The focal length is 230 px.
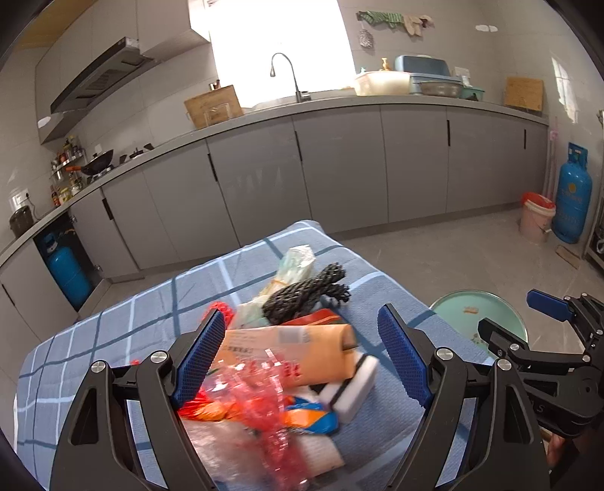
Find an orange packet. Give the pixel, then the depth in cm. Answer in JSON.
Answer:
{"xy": [302, 351], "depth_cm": 17.2}

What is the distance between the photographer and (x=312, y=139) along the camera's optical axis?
1006 millimetres

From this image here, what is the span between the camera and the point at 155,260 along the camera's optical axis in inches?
52.44

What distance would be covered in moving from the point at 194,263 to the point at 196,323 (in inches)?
45.72

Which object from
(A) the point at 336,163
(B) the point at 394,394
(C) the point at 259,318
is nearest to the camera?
(B) the point at 394,394

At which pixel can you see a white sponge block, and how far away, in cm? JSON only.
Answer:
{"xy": [351, 393], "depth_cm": 15.2}

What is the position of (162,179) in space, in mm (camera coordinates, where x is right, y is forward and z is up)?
(-735, 1062, 361)

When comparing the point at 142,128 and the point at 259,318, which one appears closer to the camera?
the point at 259,318

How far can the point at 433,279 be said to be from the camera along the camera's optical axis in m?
0.936

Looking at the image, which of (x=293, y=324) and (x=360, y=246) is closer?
(x=293, y=324)

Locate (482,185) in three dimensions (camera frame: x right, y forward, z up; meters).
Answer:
(1.168, 1.117, 0.397)

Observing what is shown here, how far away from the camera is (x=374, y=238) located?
1.287m

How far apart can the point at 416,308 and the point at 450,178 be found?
1.203m

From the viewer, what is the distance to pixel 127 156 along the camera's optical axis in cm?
116.6

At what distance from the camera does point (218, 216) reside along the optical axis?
119.4 cm

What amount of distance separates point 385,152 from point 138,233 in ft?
4.939

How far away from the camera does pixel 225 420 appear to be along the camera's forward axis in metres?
0.133

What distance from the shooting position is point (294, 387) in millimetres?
171

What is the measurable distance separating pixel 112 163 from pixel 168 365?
218.9 centimetres
